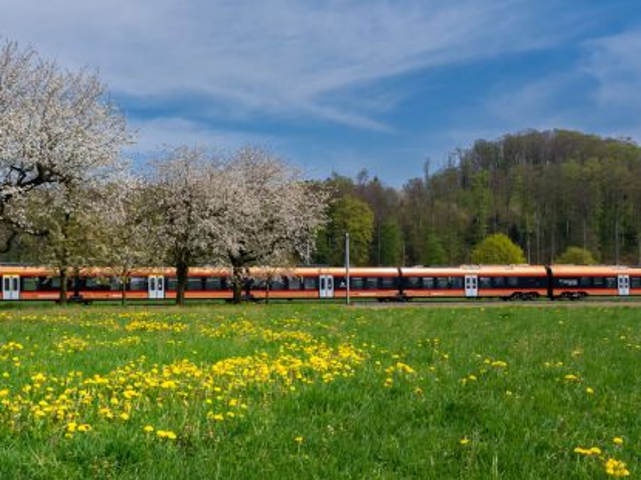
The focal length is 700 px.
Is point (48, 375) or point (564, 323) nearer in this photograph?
point (48, 375)

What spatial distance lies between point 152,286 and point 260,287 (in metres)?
8.92

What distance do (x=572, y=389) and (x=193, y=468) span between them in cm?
517

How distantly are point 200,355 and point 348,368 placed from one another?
8.48 feet

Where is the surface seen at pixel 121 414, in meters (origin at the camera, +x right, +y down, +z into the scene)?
(-1.68, 1.47, 5.91)

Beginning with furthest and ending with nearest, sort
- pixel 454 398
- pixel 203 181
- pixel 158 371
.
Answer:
1. pixel 203 181
2. pixel 158 371
3. pixel 454 398

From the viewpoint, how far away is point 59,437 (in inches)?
209

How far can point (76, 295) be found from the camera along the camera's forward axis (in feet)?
178

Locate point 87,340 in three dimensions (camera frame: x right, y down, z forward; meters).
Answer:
(-4.24, 1.83, 12.76)

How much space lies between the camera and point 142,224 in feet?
142

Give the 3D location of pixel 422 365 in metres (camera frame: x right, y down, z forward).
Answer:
(1.51, 1.86, 10.33)

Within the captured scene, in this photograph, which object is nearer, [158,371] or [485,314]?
[158,371]

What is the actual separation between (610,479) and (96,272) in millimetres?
44639

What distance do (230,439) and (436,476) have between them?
1.76 metres

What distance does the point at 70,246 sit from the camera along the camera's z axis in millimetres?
39488

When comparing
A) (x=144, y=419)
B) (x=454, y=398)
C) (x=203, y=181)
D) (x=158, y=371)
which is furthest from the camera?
(x=203, y=181)

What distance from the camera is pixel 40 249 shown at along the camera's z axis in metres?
36.4

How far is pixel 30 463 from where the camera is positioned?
4.71 metres

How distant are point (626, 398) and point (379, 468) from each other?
403 centimetres

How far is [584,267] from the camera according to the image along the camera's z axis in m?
64.2

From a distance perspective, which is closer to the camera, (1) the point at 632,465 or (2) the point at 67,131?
(1) the point at 632,465

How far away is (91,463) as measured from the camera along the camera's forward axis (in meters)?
4.87

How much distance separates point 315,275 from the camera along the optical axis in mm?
58314
